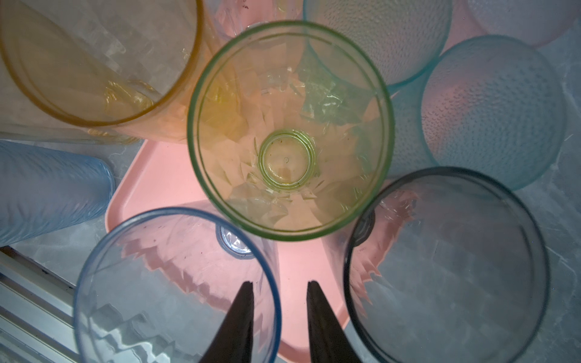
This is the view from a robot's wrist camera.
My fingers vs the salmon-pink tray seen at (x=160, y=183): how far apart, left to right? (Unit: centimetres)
13.6 left
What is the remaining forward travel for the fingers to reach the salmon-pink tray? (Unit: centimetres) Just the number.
13.2
